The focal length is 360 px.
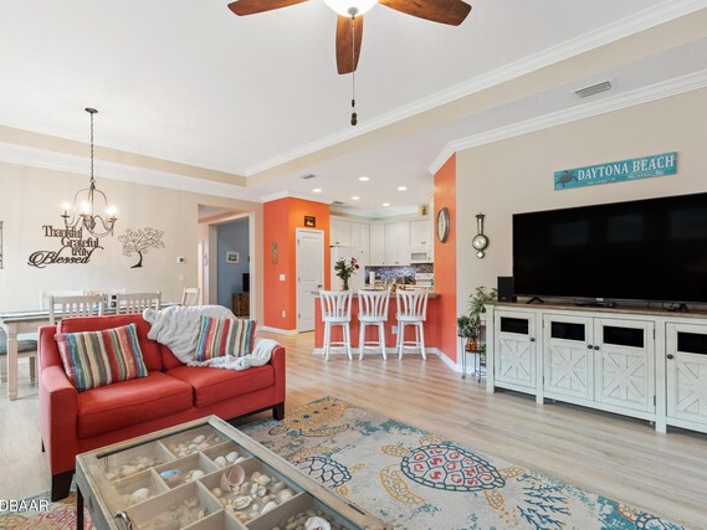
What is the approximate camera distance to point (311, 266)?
7.36 meters

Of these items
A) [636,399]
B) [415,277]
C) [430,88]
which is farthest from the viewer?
[415,277]

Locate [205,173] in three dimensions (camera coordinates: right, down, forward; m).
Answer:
(-2.57, -1.60, 6.12)

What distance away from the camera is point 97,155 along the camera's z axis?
4965mm

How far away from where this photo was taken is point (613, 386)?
9.67 feet

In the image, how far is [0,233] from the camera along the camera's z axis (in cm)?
444

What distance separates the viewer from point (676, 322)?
2674mm

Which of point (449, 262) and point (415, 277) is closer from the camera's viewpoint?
point (449, 262)

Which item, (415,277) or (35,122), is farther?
(415,277)

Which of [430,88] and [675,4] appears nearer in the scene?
[675,4]

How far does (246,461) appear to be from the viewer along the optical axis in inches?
61.0

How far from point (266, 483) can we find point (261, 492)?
0.05m

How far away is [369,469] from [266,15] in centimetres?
317

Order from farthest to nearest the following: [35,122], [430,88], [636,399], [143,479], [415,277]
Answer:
[415,277], [35,122], [430,88], [636,399], [143,479]

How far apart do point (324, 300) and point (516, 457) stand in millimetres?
3174

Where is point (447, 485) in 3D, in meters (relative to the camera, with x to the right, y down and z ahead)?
(0.54, 1.27, 2.05)

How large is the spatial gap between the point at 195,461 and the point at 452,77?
11.8ft

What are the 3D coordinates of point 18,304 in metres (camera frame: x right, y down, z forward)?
(-4.41, 0.52, 4.57)

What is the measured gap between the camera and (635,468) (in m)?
2.27

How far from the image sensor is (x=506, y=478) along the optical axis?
213 cm

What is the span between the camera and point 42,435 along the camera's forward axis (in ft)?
7.43

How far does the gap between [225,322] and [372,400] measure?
5.07 ft

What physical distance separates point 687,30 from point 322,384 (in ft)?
13.6
